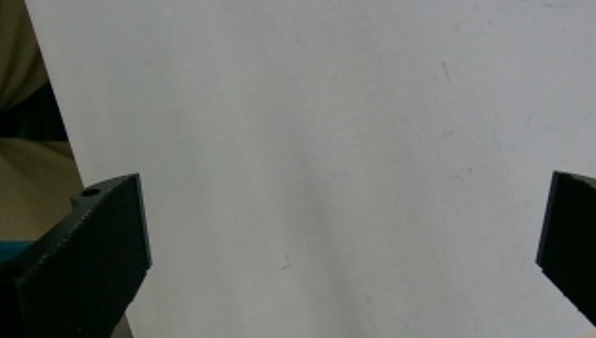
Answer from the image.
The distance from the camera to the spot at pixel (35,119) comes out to 50 cm.
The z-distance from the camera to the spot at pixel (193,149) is 26 cm.
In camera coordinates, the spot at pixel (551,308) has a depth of 25 cm.
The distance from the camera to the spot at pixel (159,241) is 25 cm.
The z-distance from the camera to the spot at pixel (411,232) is 26 cm.
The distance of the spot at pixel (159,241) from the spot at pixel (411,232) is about 15 cm.
